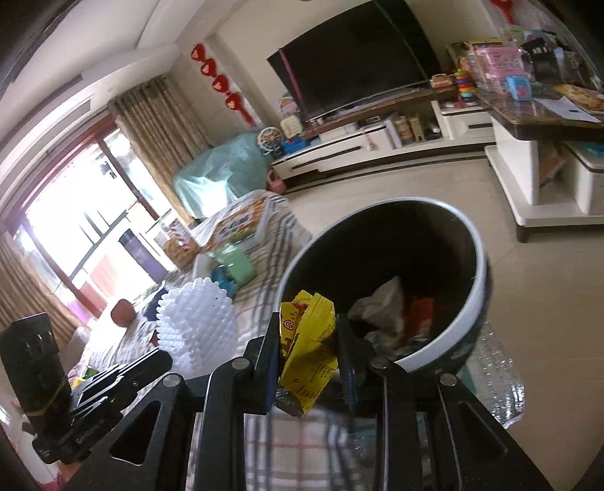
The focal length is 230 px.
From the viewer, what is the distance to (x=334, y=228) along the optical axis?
277 millimetres

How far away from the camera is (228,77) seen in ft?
5.515

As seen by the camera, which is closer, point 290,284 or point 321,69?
point 290,284

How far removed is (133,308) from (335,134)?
5.461ft

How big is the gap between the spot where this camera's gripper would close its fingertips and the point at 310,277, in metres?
0.141

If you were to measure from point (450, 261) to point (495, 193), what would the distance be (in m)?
0.992

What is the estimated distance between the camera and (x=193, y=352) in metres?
0.135

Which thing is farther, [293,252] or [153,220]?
[153,220]

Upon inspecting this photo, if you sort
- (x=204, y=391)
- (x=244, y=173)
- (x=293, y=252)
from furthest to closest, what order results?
(x=244, y=173) → (x=293, y=252) → (x=204, y=391)

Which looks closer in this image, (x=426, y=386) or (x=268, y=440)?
(x=426, y=386)

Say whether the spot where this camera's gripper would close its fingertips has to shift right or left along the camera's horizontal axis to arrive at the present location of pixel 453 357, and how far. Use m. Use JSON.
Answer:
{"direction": "right", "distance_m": 0.092}

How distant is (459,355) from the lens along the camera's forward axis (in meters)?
0.115

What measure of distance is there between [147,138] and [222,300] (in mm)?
2808

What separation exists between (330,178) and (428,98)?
1.041m

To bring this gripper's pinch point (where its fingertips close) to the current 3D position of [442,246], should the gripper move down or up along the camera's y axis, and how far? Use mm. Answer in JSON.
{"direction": "up", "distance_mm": 50}

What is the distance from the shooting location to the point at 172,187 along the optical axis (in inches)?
87.30

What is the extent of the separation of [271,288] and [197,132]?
2997 millimetres

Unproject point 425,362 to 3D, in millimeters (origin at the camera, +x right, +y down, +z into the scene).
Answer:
(72, 62, 116)

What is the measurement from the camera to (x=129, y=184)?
1957 mm

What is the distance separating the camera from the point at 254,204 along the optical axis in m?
0.518

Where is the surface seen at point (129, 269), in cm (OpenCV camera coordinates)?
(-271.9, 15.6, 281.6)

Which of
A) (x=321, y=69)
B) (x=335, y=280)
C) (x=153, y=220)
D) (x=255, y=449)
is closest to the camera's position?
(x=255, y=449)

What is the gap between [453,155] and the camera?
1162mm

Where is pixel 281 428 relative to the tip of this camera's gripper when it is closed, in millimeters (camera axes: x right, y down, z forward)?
(-20, 95, 17)

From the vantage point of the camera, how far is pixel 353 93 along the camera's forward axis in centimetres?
134.6

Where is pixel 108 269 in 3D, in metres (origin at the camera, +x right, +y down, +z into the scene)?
(-2.958, 0.141, 2.543)

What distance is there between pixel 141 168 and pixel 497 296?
317.3 cm
